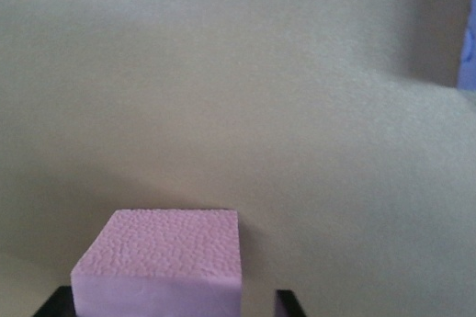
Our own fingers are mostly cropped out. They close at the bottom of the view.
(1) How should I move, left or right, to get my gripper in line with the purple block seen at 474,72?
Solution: Right.
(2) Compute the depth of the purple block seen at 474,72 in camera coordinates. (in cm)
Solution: 14.0cm.
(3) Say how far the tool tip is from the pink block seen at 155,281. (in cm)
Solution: 5.5cm.
